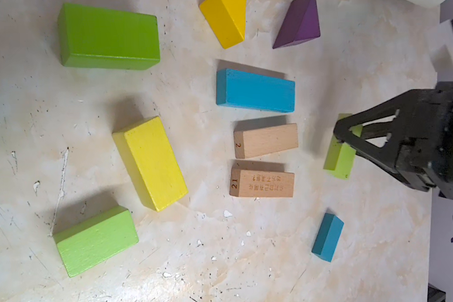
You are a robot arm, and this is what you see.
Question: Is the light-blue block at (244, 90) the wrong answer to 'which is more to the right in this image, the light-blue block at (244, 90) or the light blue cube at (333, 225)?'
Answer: Yes.

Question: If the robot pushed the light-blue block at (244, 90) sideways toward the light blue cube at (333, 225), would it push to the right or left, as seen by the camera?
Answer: Right.

